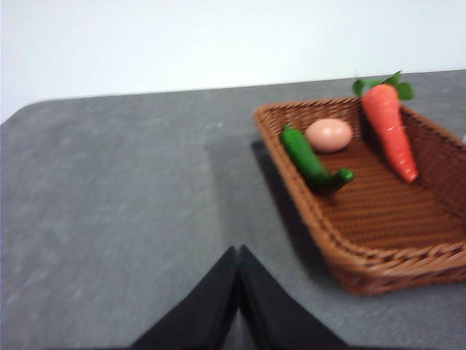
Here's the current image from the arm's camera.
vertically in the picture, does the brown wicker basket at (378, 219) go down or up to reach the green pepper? up
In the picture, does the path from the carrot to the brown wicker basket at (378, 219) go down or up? down
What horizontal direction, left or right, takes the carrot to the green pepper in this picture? left
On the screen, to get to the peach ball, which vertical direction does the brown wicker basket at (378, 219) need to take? up
